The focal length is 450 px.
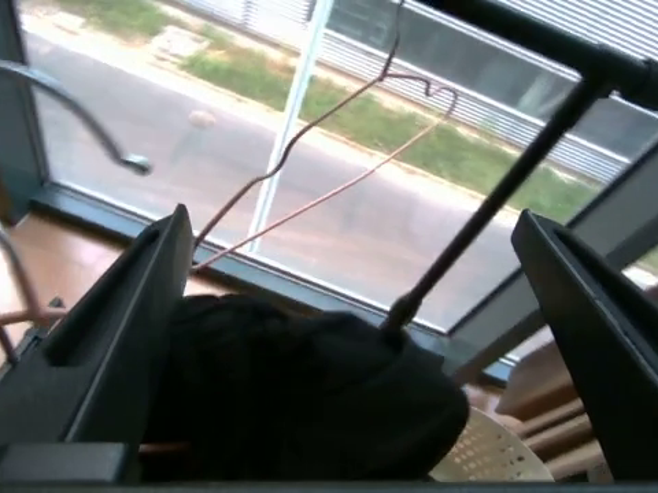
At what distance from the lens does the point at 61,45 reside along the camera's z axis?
1080mm

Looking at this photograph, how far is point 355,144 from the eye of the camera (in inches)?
45.22

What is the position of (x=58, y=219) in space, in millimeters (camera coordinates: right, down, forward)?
(-810, -81, 1299)

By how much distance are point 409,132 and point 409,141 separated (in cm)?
2.8

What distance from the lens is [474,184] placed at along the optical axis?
3.859ft

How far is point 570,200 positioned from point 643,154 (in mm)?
223

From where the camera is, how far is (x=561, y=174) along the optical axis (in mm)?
1105

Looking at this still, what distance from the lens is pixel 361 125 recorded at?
110.5 cm

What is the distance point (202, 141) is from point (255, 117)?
0.193m

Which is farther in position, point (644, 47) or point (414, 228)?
point (414, 228)

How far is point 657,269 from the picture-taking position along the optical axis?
1.045 metres

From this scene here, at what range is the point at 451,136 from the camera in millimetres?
1081

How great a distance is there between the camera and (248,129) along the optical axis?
3.845ft

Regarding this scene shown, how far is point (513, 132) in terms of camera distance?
3.433 feet

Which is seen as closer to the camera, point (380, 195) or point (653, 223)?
point (653, 223)

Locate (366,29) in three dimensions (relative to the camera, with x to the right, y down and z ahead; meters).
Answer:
(0.080, -0.461, 0.931)

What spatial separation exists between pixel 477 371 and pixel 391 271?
0.413m

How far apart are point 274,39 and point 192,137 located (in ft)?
1.278

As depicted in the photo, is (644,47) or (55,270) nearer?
(644,47)

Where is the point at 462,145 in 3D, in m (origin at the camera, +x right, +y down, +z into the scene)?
(0.331, -0.250, 1.096)

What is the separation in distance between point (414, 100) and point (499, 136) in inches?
8.82
